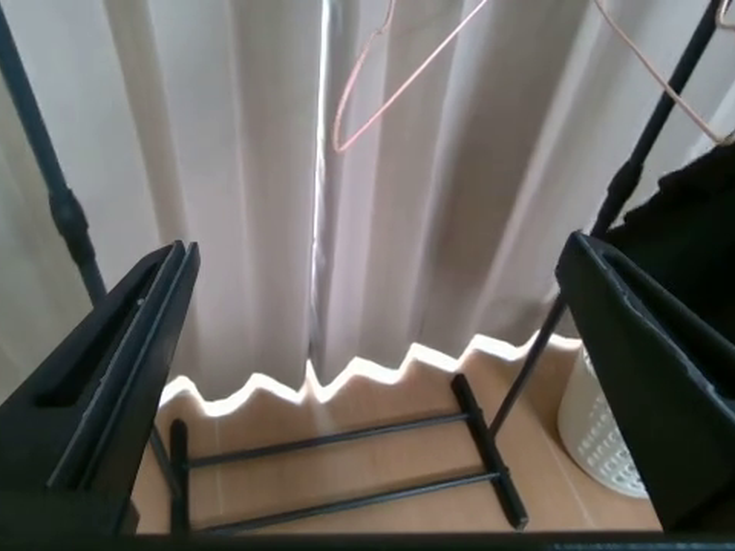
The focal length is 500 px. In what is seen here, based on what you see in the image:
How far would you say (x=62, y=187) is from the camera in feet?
1.645

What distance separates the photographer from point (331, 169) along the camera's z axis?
2.829 ft

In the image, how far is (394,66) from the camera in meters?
0.797

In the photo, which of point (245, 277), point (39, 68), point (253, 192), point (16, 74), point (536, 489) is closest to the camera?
point (16, 74)

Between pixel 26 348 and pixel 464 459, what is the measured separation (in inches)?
41.28

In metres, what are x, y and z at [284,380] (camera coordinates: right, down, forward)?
(-0.224, 0.279, 1.324)

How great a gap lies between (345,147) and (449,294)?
1.907ft

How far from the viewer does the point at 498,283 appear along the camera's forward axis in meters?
1.262

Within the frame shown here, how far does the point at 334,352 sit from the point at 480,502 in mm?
499

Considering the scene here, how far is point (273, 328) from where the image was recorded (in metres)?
1.185

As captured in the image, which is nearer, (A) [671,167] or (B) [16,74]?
(B) [16,74]

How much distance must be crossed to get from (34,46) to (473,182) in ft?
2.578

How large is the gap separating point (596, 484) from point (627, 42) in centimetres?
100.6

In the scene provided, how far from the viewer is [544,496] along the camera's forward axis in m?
1.226

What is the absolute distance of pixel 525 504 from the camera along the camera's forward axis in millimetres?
1208

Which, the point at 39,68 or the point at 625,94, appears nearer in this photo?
the point at 39,68

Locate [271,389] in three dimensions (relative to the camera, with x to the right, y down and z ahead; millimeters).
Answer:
(-263, 311, 1353)

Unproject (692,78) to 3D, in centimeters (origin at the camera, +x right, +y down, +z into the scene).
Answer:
(60.7, -36.8, 96.0)

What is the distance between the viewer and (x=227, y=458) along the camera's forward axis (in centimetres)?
119.8

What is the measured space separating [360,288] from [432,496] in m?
0.527

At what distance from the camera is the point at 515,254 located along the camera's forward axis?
1225mm

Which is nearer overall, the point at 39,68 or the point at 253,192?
the point at 39,68

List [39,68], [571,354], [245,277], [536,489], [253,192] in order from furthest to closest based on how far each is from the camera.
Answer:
[571,354] > [536,489] > [245,277] > [253,192] > [39,68]
